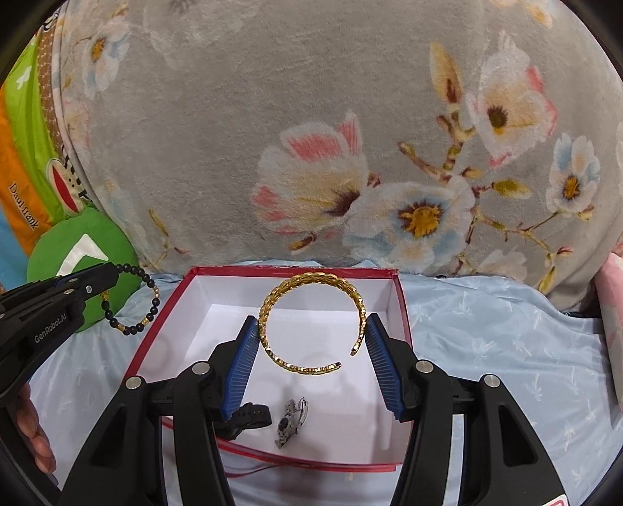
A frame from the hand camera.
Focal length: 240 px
What depth would a depth sensor at the camera report for the red box near (403,311)? -> About 26.8 centimetres.
What depth would a depth sensor at the camera report for the pale blue bed sheet near (506,350)? -> About 27.4 centimetres.
What depth would a depth sensor at the camera report for the spot at pixel (261,100)? -> About 24.9 centimetres.
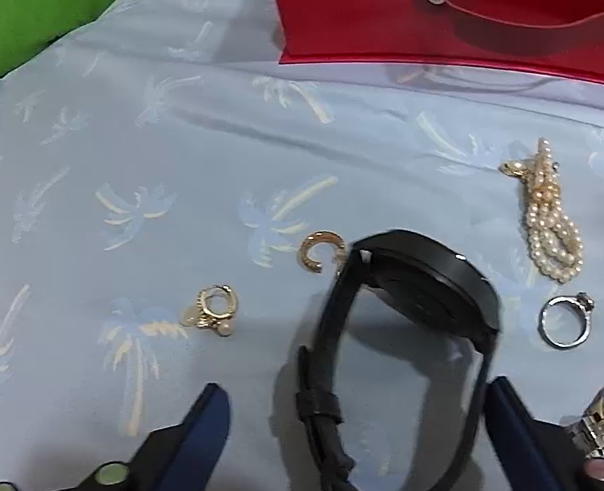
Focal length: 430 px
What depth would a depth sensor at the camera report for the spot at pixel (456,184)? -> About 18.1 centimetres.
What depth would a depth sensor at the camera report for the open red box near (493,8)? -> About 20.2 centimetres.
What depth would a depth sensor at the camera report for the black watch near (399,370)? -> About 13.8 centimetres.
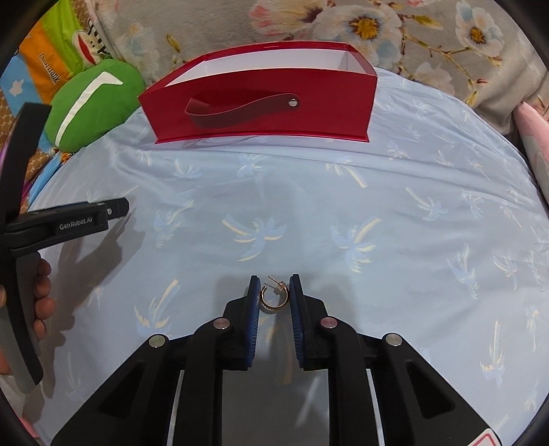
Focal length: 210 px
What depth would a depth sensor at the camera report for the strap handle near (260,113)? -> About 22.8 centimetres.
What depth would a depth sensor at the camera report for the spot at pixel (260,407)? -> About 8.9 centimetres.
What depth would a depth sensor at the camera report for the spot at pixel (249,163)? -> About 22.1 centimetres.
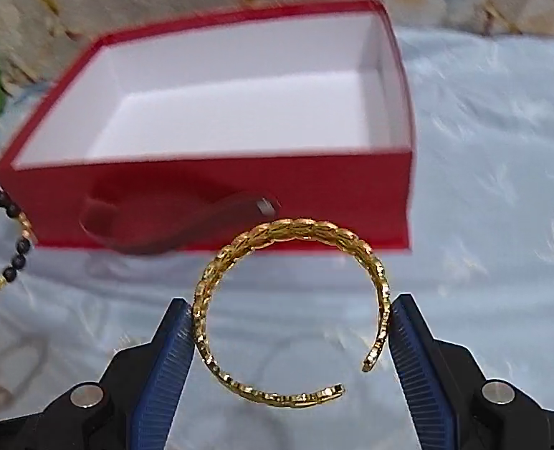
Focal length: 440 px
What depth would a depth sensor at the camera report for the spot at pixel (191,130)? -> About 45.1 centimetres.
What depth would a depth sensor at the camera report for the spot at pixel (540,330)? -> About 24.8 centimetres.
What depth would a depth sensor at the camera report for the spot at pixel (89,208)? -> About 29.8 centimetres.
